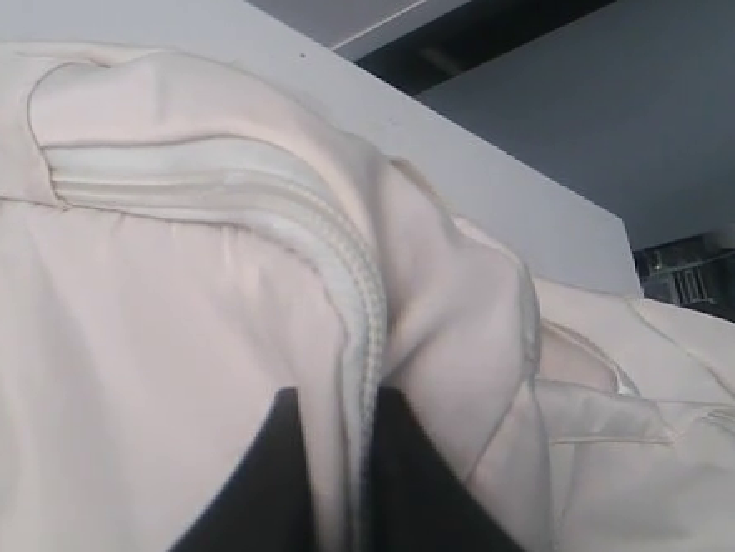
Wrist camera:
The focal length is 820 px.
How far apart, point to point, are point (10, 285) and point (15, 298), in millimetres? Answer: I'd say 5 mm.
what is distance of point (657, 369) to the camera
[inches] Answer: Roughly 17 in from the viewpoint.
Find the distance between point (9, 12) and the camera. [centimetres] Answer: The depth is 33 cm.
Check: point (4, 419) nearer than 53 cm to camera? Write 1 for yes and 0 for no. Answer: 1
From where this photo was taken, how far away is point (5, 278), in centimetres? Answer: Looks like 24 cm.
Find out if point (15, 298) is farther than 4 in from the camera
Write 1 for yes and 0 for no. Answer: 1
